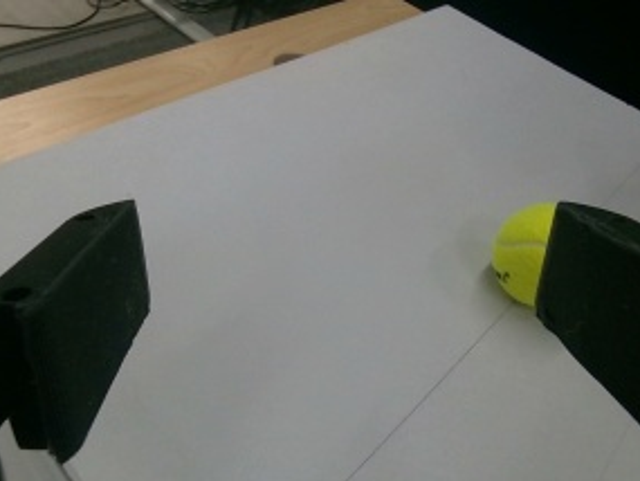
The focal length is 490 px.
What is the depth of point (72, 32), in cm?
175.6
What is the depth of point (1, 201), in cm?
31.0
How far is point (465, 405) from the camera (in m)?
0.269
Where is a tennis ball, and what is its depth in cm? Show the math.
Pixel: (522, 239)
Endpoints: (510, 293), (529, 208)
Size in the image = √((529 - 510)² + (293 - 208)²) = 87 px
True size ≈ 5.4 cm
Distance from the camera = focal length × true size / size in the image = 490 × 5.4 / 87 = 30.4 cm
